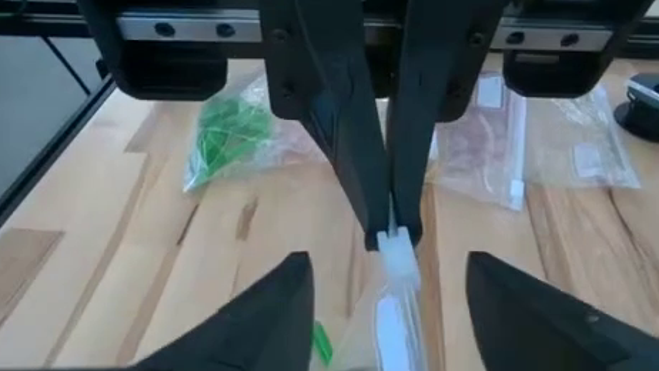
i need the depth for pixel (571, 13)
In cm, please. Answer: 16.0 cm.
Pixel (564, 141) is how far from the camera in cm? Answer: 39.4 cm.
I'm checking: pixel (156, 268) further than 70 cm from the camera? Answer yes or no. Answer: No.
